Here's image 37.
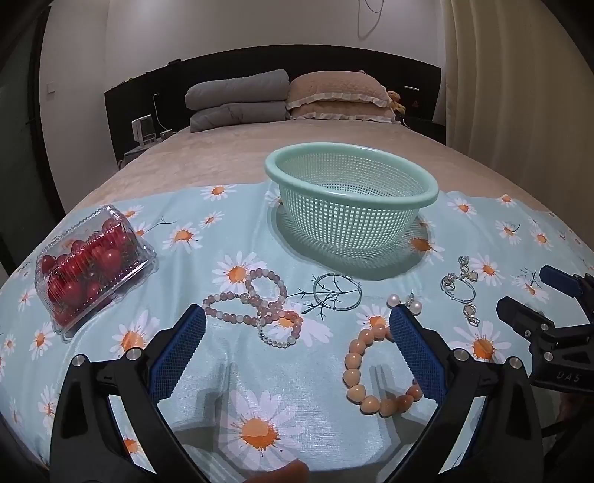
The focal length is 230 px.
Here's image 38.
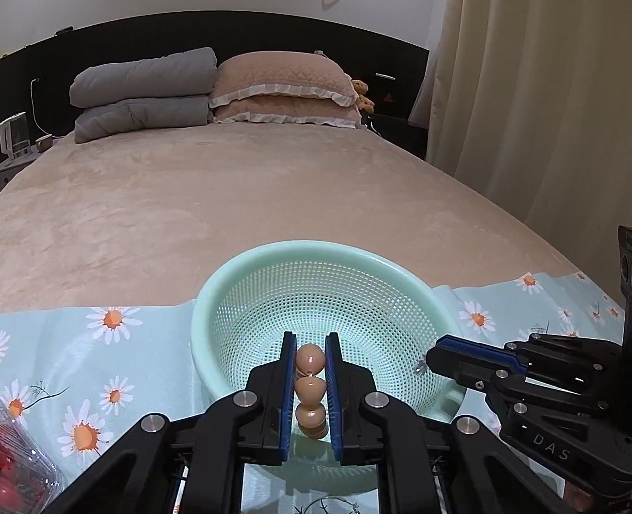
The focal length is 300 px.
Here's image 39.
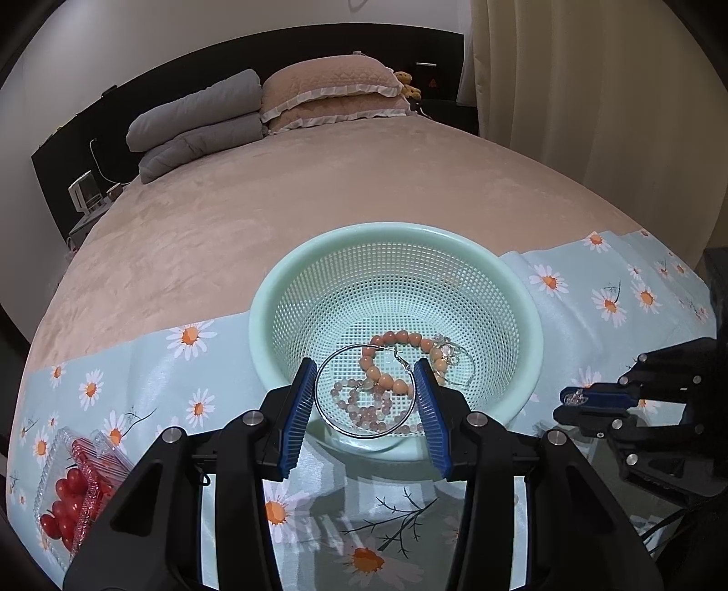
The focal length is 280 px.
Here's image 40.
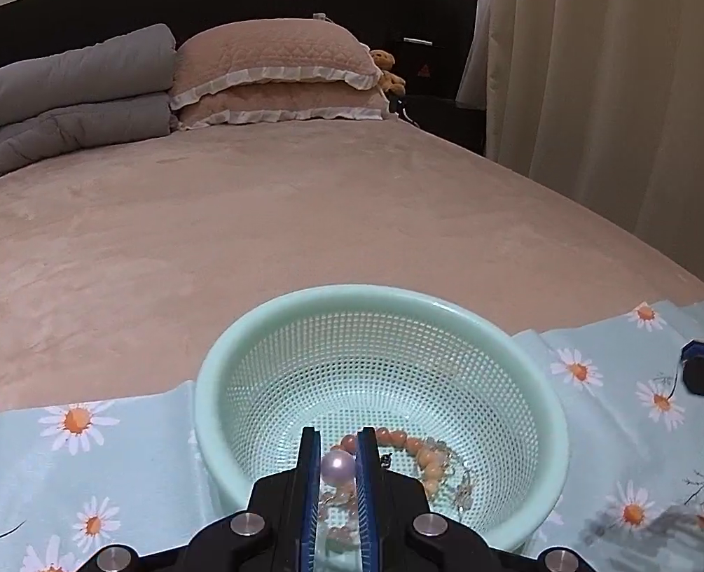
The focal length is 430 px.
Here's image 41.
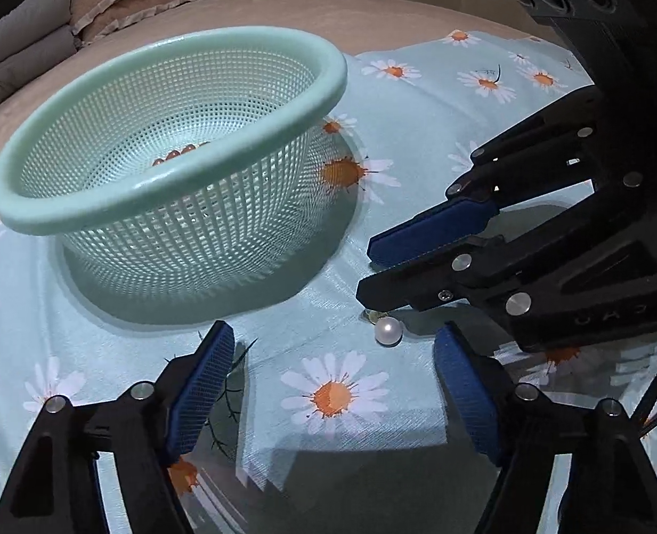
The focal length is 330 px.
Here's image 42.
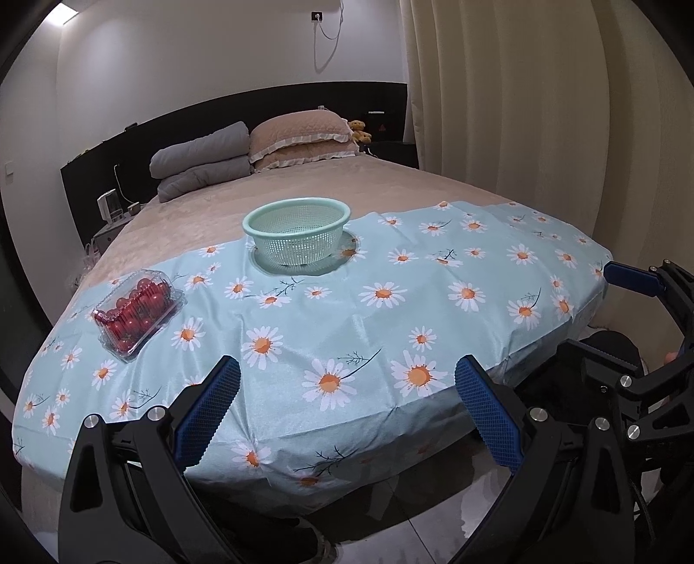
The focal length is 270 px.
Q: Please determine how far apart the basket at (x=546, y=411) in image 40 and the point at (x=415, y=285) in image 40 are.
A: 251 mm
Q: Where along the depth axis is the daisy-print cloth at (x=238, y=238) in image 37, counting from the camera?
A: 260 mm
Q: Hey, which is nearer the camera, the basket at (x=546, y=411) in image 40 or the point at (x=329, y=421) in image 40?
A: the basket at (x=546, y=411) in image 40
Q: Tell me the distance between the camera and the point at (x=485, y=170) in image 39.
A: 553 mm
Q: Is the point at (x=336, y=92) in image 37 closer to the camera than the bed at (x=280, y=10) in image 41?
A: no
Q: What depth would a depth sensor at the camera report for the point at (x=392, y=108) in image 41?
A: 235 mm
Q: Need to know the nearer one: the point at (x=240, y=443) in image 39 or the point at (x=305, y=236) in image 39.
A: the point at (x=240, y=443) in image 39
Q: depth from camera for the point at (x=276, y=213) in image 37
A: 295 mm
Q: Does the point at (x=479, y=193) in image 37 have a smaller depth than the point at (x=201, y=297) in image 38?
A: no
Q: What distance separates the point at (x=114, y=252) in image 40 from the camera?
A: 481 mm
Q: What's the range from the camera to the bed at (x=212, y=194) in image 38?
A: 519 mm
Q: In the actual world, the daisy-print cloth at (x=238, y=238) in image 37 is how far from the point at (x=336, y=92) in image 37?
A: 1299 mm
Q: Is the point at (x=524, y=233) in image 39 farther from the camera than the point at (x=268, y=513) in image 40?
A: yes
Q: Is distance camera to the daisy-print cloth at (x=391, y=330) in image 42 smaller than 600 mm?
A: yes
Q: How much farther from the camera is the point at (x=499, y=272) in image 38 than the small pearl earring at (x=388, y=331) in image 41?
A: 303 mm
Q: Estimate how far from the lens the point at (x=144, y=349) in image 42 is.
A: 310 mm
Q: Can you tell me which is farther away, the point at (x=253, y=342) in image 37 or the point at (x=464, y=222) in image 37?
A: the point at (x=464, y=222) in image 37
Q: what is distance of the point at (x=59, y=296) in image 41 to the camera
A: 141 mm
